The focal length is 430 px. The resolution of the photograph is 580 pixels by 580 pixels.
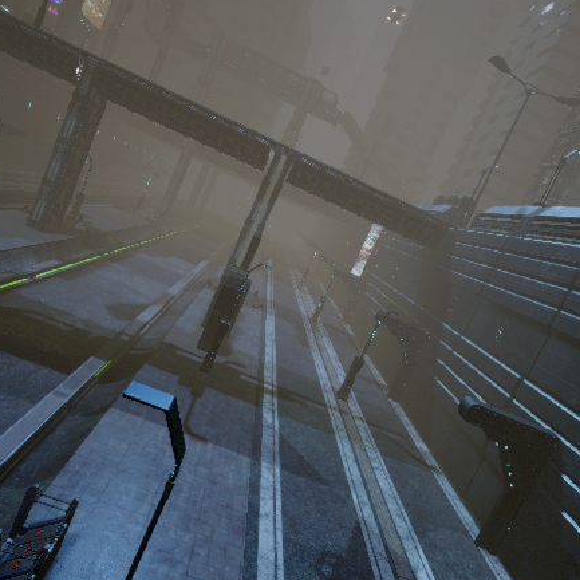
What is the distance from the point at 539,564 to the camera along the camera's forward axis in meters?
14.2

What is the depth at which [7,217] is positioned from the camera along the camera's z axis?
29672 mm

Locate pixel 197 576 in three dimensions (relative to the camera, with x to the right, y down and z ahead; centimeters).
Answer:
(-205, 639, 996)

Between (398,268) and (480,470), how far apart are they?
2164cm

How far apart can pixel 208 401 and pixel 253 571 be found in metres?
7.62

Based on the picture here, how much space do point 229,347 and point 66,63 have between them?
21.0 m

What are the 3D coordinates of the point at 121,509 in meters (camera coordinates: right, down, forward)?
(-4.09, 5.32, 10.82)

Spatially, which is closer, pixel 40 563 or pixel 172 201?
pixel 40 563

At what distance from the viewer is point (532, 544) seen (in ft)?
48.3

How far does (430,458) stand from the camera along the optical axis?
21.5 meters

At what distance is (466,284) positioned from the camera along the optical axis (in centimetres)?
2501

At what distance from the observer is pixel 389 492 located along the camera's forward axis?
1683 centimetres

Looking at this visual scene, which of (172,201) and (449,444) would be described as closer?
(449,444)

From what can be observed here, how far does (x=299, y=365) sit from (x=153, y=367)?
10.4 metres

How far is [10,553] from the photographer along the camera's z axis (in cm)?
856

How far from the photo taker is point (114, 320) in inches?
941

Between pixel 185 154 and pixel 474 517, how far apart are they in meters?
57.9

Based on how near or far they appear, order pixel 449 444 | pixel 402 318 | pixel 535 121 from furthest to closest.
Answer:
1. pixel 535 121
2. pixel 402 318
3. pixel 449 444

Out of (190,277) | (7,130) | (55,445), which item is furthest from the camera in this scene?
(7,130)

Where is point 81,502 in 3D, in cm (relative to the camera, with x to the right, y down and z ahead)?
(-491, 500, 1052)

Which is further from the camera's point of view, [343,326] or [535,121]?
[535,121]

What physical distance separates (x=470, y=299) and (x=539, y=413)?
30.1 feet

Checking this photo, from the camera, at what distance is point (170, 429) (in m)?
5.00
